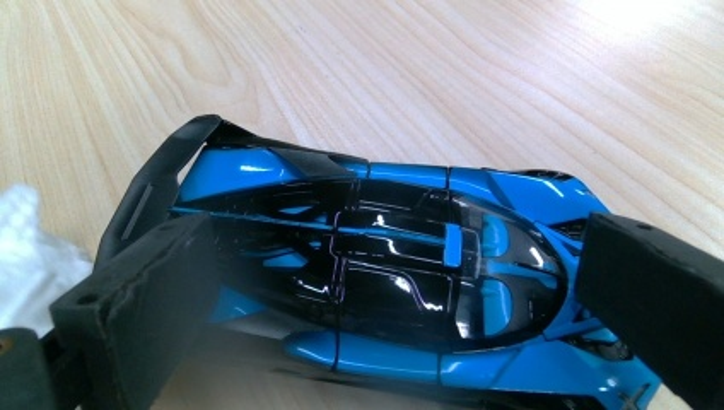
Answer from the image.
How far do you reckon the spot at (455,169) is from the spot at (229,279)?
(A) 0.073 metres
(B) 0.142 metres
A
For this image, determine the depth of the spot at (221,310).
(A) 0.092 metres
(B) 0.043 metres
A
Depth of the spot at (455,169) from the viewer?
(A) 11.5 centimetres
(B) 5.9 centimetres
A
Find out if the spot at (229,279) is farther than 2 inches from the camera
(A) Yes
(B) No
A
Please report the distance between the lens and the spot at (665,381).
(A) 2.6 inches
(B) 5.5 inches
A
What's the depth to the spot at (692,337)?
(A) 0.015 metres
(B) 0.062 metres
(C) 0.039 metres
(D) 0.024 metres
B
